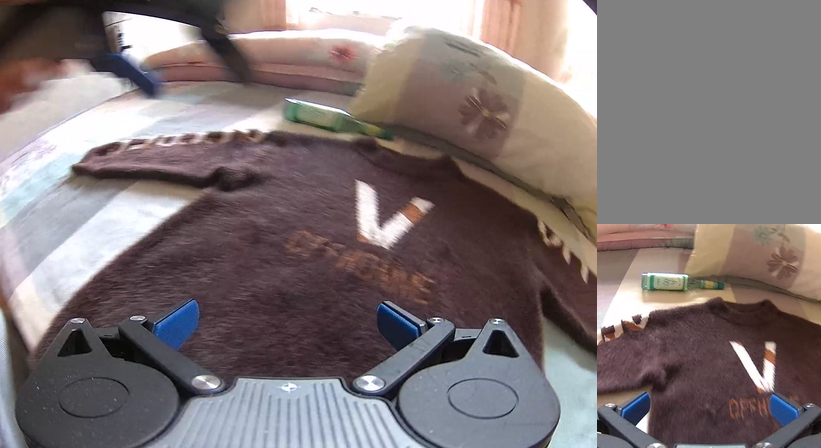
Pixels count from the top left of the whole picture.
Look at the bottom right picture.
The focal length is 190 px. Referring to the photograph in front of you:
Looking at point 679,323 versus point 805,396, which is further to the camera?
point 679,323

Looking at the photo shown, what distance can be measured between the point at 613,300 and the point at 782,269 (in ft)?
1.71

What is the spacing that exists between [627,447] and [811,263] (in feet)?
2.19

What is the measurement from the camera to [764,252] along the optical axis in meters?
0.51

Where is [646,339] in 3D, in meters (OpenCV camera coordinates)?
(-0.135, 0.006, 0.380)

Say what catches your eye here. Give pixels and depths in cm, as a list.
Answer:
- pillow (774, 245): 50.4 cm
- brown sweater (702, 356): 37.5 cm
- green bottle (668, 282): 50.1 cm

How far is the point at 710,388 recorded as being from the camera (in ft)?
1.08

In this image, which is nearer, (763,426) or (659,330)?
(763,426)

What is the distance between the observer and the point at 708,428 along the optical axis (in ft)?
0.91

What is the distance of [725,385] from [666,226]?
0.63 meters

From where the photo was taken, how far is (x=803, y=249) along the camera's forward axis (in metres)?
0.51

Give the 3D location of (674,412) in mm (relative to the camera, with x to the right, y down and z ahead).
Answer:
(-59, 128, 289)

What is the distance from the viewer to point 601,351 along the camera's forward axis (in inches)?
13.35

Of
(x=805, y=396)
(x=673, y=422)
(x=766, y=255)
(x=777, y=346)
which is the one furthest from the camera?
(x=766, y=255)

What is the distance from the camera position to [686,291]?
53.3cm

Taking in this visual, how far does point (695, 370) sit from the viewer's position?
0.35 metres

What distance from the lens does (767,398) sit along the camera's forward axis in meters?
0.33

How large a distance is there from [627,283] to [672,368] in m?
0.35
